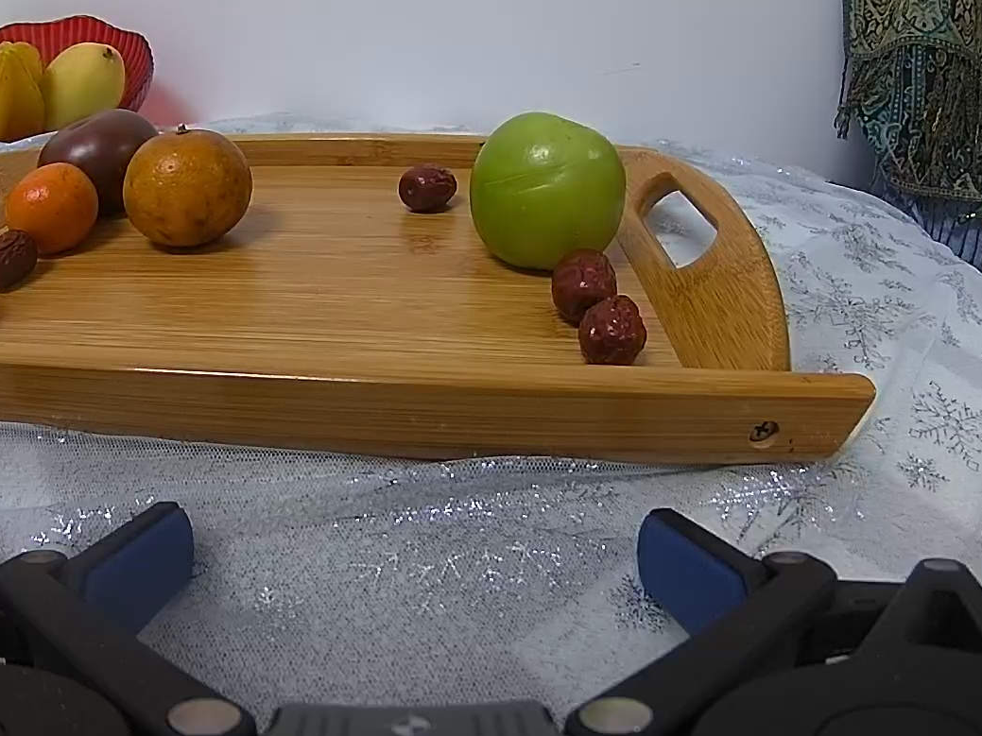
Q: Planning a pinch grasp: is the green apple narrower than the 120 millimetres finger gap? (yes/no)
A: yes
